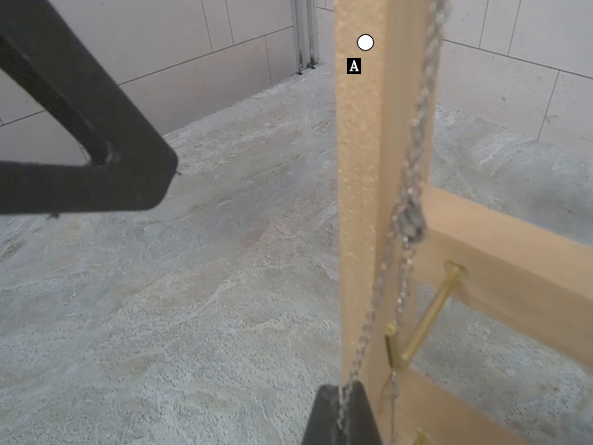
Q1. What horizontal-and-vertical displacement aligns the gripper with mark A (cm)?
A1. 0.5 centimeters right and 7.4 centimeters up, then it's aligned.

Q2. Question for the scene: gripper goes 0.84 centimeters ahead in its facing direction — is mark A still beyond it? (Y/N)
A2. Y

